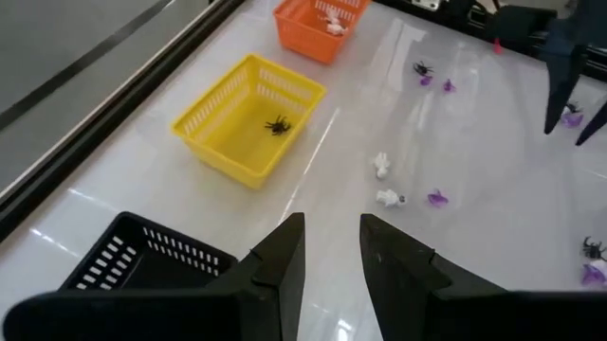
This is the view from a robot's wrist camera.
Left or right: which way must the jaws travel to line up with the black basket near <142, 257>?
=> Left.
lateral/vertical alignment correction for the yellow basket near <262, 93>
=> 2.8 in left, 0.6 in up.
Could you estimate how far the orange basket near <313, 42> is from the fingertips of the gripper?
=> 15.9 in.
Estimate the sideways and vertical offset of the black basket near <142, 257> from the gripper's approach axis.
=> 6.5 in left, 4.6 in down.
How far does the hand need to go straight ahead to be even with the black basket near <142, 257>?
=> 5.8 in.
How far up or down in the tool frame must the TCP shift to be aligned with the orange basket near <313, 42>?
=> 3.3 in up.
